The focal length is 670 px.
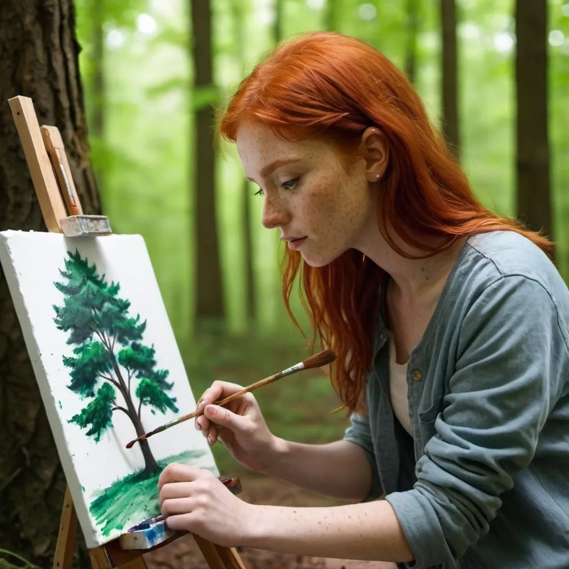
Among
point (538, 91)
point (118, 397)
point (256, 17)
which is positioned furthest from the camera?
point (256, 17)

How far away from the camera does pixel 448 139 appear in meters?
2.27

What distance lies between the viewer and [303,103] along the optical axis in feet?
3.98

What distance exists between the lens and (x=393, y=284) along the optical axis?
1.57 metres

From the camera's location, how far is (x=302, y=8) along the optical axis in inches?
349

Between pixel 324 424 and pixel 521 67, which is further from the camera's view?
pixel 324 424

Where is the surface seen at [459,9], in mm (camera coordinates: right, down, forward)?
(1901, -2980, 7273)

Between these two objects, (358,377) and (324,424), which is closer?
(358,377)

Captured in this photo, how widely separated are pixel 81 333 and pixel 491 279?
2.60 ft

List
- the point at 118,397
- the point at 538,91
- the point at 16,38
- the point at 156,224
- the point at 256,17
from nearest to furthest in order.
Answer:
the point at 118,397 < the point at 16,38 < the point at 538,91 < the point at 256,17 < the point at 156,224

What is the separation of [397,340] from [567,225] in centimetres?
1018

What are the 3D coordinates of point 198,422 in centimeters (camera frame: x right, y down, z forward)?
(-17, 28, 135)

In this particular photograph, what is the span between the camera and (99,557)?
1.17 m

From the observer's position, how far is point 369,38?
23.6ft

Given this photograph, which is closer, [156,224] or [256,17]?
[256,17]

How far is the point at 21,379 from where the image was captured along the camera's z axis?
179 centimetres

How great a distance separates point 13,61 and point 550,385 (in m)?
1.52

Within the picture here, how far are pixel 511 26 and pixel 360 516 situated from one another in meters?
6.52

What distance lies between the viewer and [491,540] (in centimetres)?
130

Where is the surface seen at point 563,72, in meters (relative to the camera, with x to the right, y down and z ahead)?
(2.63, -2.00, 6.32)

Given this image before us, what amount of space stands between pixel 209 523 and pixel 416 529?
1.13 ft

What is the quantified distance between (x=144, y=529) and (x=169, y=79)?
598 centimetres

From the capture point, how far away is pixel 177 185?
39.8 feet
